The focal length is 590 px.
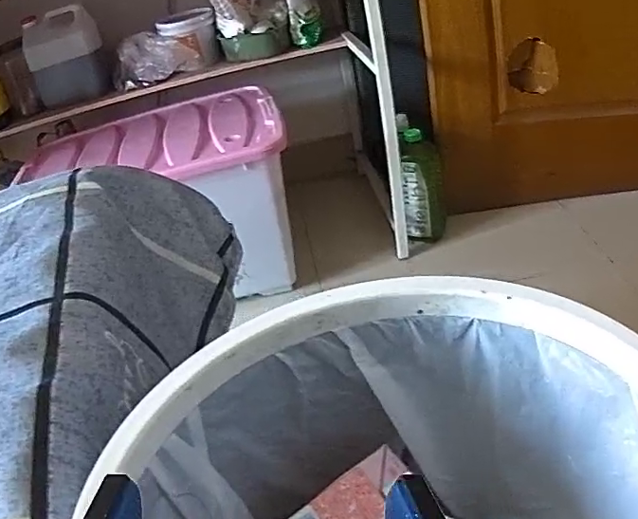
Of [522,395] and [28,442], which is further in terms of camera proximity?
[522,395]

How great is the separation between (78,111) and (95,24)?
0.731ft

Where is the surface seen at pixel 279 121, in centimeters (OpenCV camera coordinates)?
(-6.4, -23.6, 98.2)

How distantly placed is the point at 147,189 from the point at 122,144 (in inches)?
24.73

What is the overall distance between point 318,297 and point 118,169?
0.285m

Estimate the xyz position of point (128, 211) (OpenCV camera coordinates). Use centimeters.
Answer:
(-14.6, -4.0, 43.5)

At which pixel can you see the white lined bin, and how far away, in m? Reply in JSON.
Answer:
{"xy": [453, 291], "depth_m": 0.256}

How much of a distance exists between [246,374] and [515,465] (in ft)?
0.446

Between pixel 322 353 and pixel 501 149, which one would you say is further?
pixel 501 149

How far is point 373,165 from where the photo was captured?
1350mm

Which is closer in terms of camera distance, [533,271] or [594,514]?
[594,514]

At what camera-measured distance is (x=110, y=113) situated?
1.236 metres

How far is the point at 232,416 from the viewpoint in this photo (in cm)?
24.9

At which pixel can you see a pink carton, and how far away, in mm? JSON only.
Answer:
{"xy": [349, 514], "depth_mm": 252}

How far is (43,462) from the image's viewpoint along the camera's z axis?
0.668ft

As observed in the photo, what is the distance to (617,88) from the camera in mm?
1126

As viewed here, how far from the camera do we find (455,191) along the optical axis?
4.000 ft

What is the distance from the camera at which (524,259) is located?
3.616 feet

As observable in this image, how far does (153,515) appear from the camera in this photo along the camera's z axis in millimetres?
205
